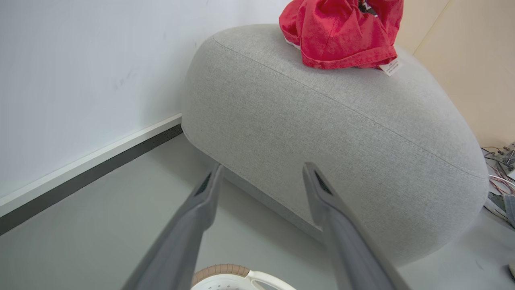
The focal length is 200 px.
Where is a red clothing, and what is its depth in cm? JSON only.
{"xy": [338, 36], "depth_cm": 27.6}
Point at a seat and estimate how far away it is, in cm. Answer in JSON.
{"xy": [342, 132], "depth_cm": 28.1}
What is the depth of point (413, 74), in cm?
37.3
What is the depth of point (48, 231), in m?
0.33
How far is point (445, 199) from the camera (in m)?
0.25
